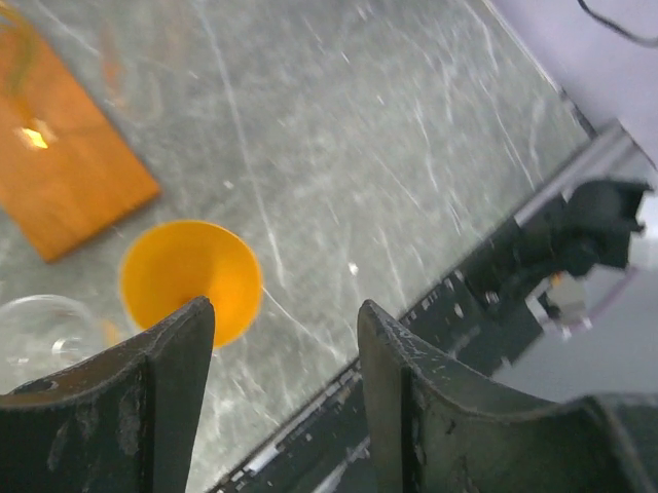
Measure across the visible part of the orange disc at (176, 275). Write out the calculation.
Actual size ≈ 9.2 cm
Edge pixels: (123, 262), (261, 297)
Size in the image = sqrt((261 - 123)^2 + (297 - 262)^2) = 142 px
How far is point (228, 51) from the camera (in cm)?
50.0
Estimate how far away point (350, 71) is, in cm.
54.1
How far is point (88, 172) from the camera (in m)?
0.407
